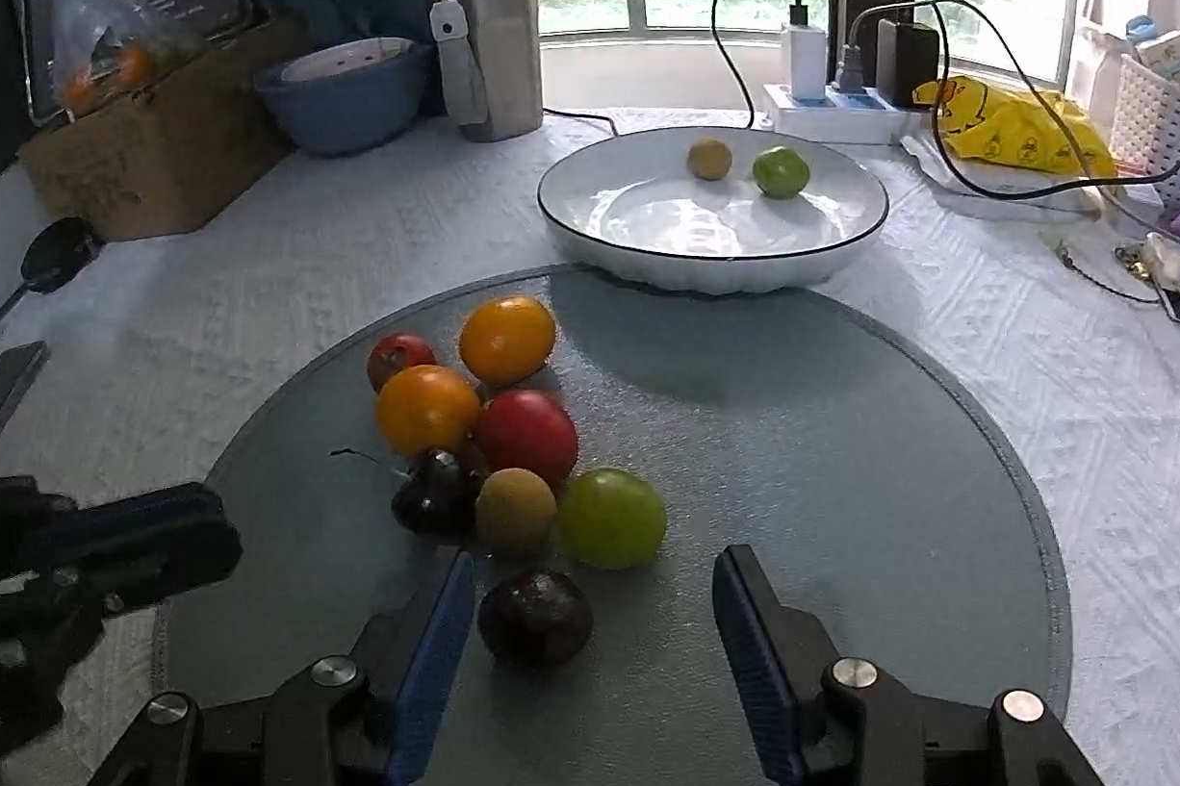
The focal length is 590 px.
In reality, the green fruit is 1.2 inches wide.
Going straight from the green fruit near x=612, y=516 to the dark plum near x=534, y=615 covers 1.4 inches.
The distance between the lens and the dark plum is 5.4 inches.
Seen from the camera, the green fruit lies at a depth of 6.2 inches.
